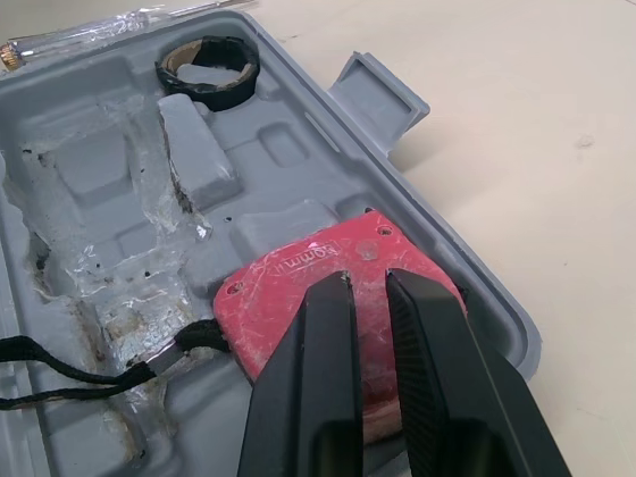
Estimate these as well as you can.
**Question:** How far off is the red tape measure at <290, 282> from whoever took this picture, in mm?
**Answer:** About 111 mm.

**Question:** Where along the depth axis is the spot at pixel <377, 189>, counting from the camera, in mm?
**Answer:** About 150 mm.

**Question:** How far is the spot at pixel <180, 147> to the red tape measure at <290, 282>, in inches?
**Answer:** About 3.3 in.

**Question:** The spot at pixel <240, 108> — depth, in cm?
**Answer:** About 18.6 cm.

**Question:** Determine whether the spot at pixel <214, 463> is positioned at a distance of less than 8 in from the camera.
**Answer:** Yes.

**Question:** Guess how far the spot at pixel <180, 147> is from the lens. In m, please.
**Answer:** About 0.166 m.

